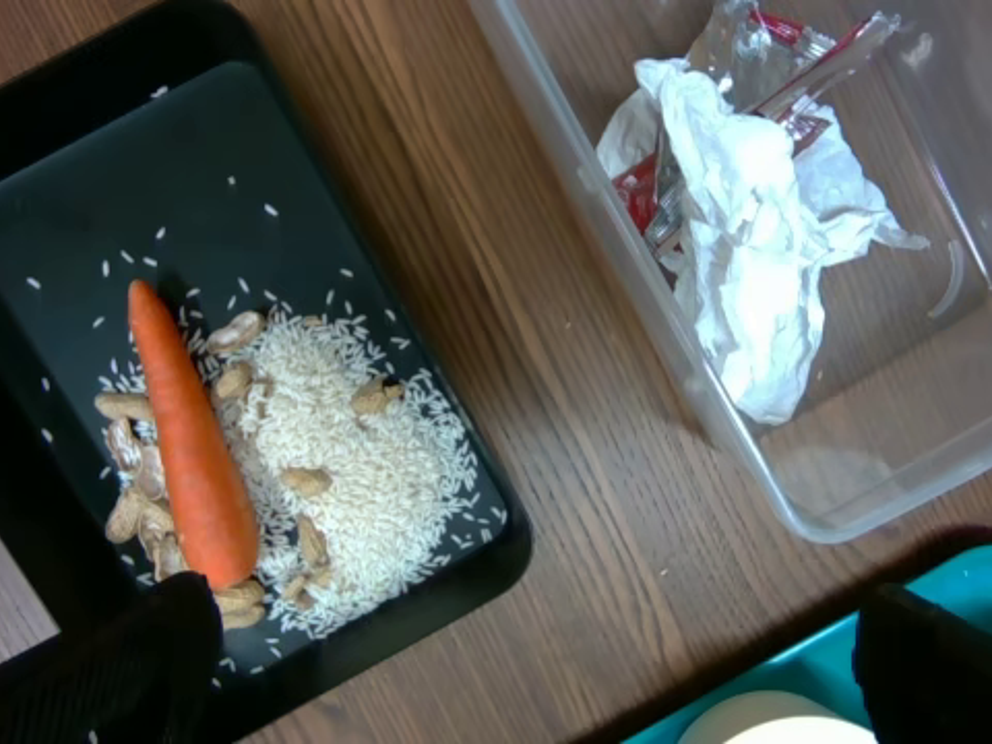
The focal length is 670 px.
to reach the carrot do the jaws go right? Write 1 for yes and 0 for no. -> 0
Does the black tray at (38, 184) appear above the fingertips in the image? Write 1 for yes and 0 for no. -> 1
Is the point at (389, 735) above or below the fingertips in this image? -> below
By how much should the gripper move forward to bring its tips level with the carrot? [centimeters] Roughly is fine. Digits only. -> 16
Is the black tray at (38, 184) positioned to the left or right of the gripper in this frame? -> left
